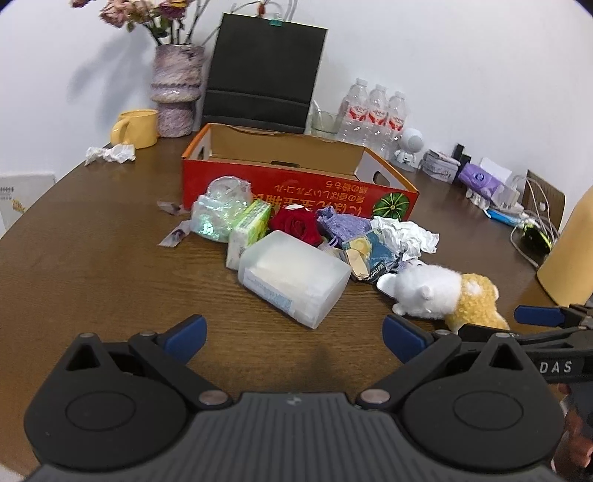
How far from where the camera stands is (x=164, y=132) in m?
0.581

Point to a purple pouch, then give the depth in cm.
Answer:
(345, 226), 32.1 cm

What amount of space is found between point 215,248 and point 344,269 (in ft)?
0.449

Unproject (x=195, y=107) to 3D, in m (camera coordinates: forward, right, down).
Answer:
(0.643, -0.267, -0.380)

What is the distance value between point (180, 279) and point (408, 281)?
215mm

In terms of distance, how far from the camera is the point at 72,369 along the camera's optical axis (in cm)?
6.2

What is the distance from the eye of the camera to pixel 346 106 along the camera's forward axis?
26.62 inches

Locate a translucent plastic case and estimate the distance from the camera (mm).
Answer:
[293, 278], 224 mm

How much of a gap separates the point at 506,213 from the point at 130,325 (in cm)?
94.2

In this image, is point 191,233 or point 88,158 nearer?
point 191,233

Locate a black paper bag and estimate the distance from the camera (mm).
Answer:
(263, 74), 538 mm

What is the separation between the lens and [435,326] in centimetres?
25.3

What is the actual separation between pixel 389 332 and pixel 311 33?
638 millimetres

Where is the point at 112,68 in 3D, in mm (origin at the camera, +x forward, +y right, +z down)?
(526, -515, -508)

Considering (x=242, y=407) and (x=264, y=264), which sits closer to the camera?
(x=242, y=407)

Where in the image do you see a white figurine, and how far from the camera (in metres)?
(408, 148), 0.744 metres

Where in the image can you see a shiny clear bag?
(219, 211)

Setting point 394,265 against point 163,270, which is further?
point 394,265

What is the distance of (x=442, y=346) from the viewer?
0.081 meters

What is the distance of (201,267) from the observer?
0.259 metres

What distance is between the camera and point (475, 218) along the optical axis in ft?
1.924

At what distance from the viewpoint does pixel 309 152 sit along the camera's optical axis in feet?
1.751

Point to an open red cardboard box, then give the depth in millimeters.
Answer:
[297, 193], 344 millimeters
